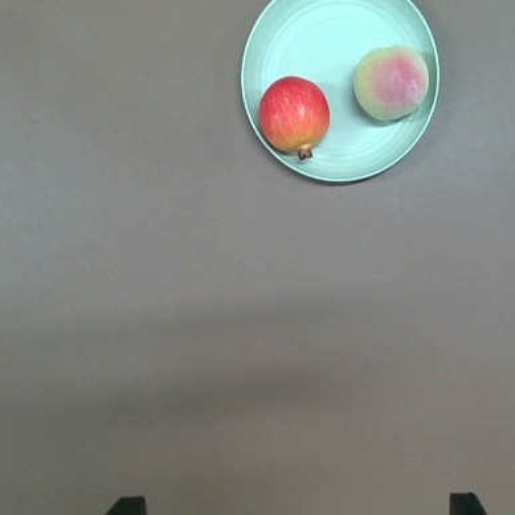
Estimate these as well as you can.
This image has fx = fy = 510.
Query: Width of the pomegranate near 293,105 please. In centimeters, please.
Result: 7.8 cm
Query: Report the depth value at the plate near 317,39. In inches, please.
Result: 23.1 in
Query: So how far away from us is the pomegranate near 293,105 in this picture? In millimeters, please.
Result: 543 mm
